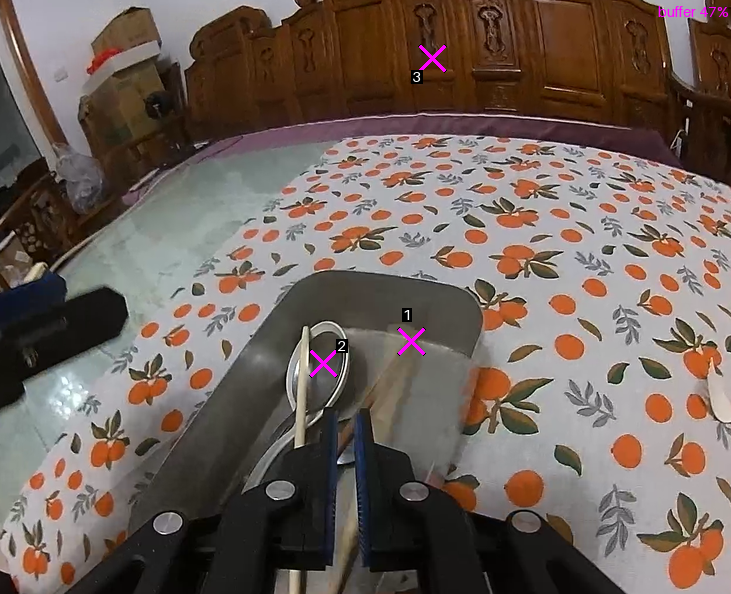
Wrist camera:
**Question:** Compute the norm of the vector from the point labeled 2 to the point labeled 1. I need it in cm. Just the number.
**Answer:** 6.0

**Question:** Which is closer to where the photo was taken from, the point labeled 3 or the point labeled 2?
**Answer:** point labeled 2

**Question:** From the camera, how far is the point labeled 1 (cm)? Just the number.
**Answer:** 23.8

